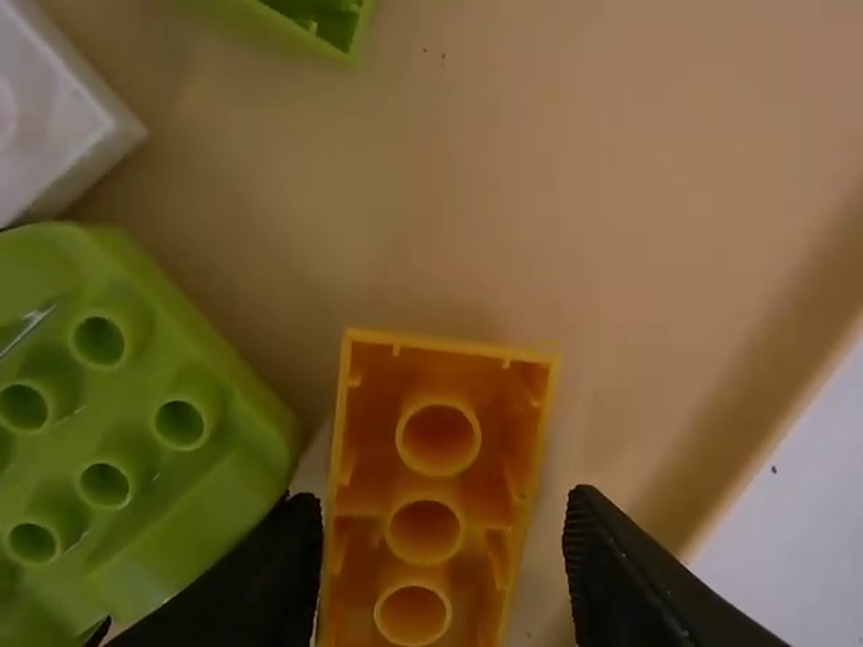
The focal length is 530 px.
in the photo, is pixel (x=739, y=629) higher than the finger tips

no

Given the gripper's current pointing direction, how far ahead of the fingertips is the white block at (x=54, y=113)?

1.2cm

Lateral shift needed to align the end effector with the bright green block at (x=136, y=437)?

4.4cm to the left

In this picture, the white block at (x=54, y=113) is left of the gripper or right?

left

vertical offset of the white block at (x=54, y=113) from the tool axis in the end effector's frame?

6.7cm up

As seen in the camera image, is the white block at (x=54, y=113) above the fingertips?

yes

